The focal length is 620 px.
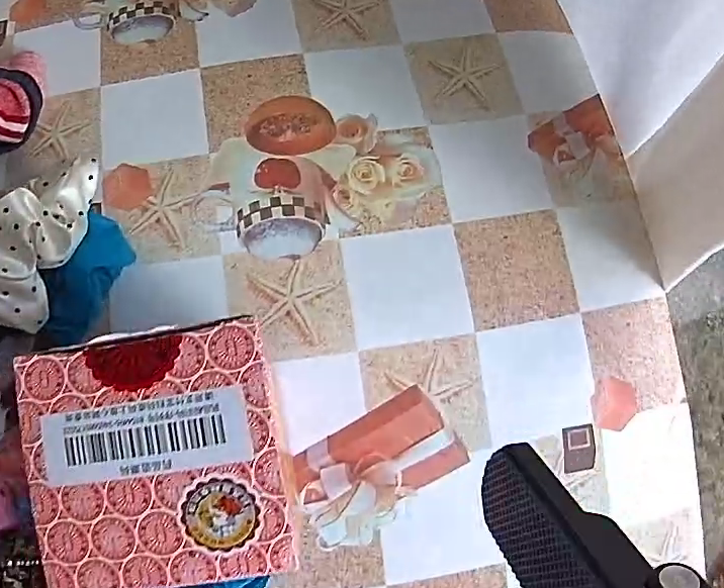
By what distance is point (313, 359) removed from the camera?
0.329m

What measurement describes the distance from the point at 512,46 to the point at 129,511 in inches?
14.18

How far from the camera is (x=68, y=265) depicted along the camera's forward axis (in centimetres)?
27.2

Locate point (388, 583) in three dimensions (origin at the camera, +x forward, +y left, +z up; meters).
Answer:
(0.303, -0.020, -0.150)

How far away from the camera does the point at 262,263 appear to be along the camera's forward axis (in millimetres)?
339

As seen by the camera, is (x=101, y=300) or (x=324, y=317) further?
(x=324, y=317)

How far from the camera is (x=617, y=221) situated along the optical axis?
14.29 inches

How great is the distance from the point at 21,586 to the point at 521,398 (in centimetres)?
28.1

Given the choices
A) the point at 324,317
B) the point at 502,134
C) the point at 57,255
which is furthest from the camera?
the point at 502,134

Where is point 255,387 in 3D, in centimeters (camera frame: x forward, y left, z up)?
(17.4, 3.0, -2.7)

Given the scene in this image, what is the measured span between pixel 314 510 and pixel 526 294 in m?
0.164

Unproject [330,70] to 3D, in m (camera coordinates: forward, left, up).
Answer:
(0.372, 0.016, 0.139)

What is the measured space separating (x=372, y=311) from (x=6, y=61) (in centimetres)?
29.7

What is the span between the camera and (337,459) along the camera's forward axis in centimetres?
31.7

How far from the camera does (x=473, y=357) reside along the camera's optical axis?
0.337 meters

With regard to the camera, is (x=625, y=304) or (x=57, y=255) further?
(x=625, y=304)

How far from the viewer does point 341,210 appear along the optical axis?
1.148ft

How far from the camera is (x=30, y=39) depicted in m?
0.360

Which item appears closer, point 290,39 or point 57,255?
point 57,255

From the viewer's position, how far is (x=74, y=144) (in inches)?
13.60

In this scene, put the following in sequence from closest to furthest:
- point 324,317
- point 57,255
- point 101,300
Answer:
point 57,255 < point 101,300 < point 324,317

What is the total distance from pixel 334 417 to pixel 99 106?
0.780 feet

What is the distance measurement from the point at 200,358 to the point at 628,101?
1.014ft
